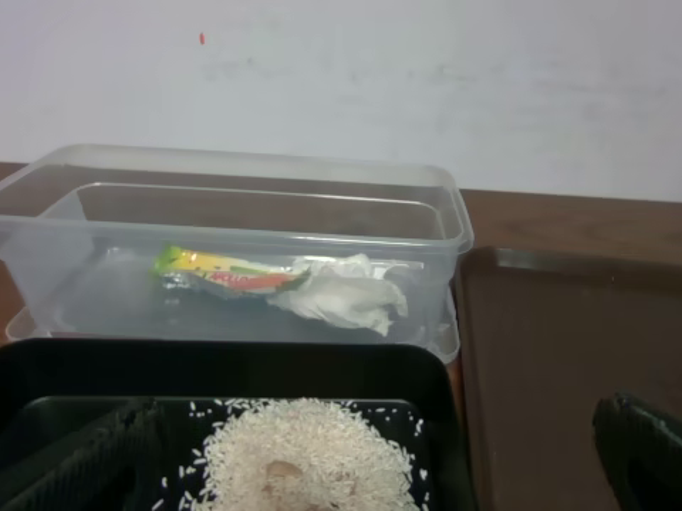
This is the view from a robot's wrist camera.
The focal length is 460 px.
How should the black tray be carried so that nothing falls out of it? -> Keep it level and move slowly
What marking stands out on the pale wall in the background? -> A small red mark
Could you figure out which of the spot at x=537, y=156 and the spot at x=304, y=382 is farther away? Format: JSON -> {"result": "spot at x=537, y=156"}
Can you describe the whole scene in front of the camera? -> A clear plastic container holding a colorful wrapper and a crumpled white tissue sits on a dark brown surface against a pale wall. In front of it is a black tray with a pile of white rice, and a brown tray lies to the right. Dark gripper parts show at the lower left and right edges.
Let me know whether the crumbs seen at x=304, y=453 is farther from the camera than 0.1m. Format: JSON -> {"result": true}
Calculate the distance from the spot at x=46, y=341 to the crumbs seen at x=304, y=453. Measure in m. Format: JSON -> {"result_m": 0.171}
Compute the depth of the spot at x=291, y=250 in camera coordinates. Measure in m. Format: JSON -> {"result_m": 0.295}
